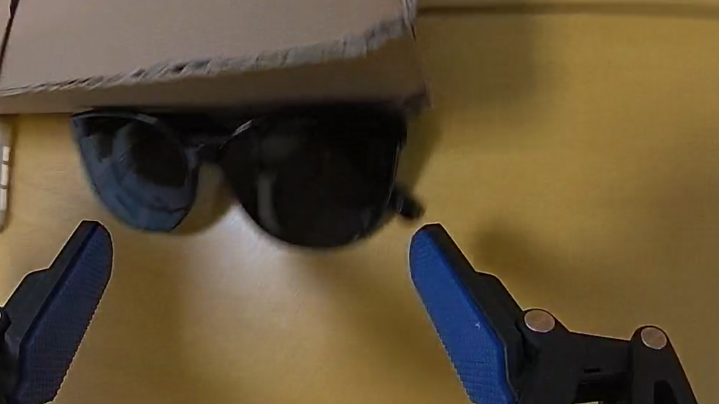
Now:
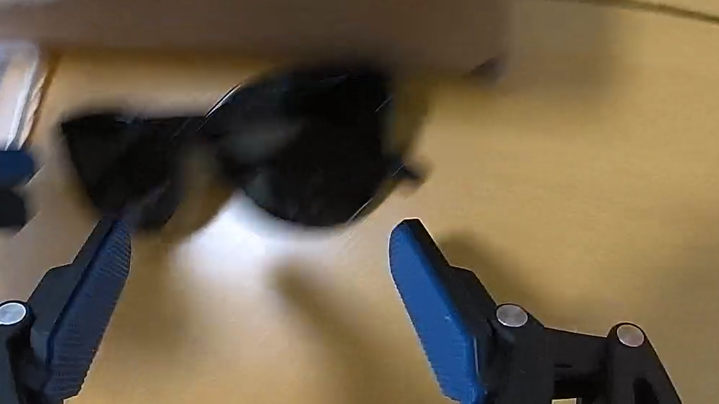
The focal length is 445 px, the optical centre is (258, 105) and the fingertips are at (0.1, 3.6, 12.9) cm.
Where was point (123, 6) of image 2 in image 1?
[72, 100]
